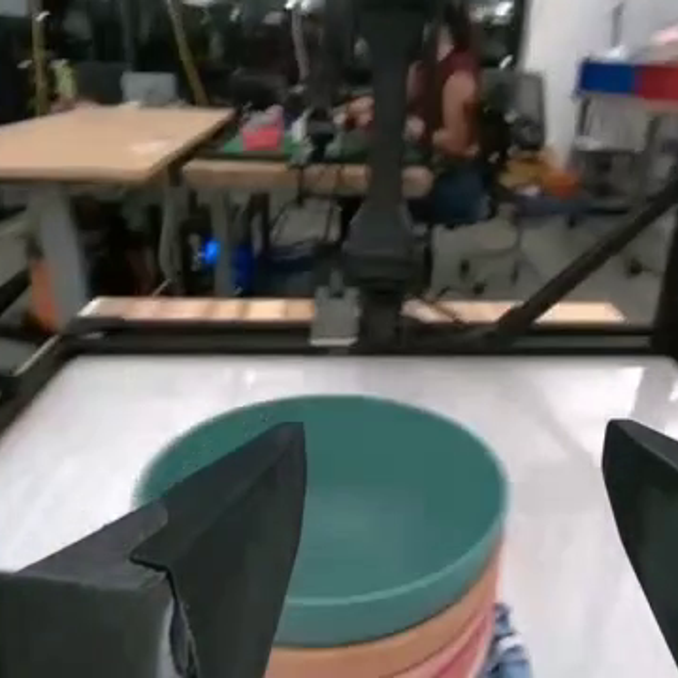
Check whether the green bowl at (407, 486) sits less than 10 centimeters away from the jaw tips. Answer yes or no.
No.
